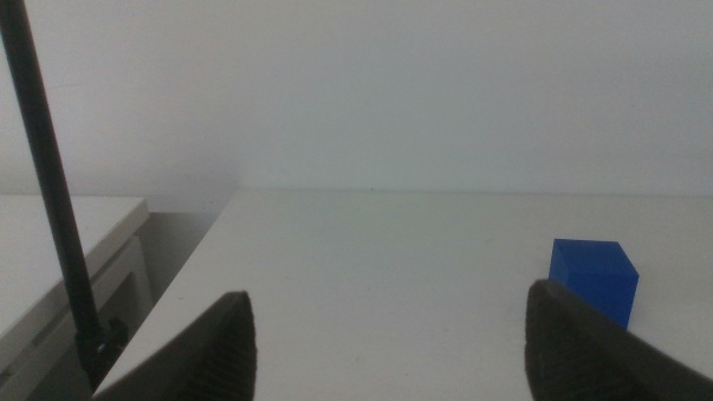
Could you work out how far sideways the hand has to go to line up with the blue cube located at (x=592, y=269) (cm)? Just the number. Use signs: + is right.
+15

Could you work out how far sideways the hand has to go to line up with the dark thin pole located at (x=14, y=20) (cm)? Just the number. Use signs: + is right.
-27

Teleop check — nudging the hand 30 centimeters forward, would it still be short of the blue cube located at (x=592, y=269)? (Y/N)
N

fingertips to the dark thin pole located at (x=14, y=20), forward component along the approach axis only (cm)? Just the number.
31

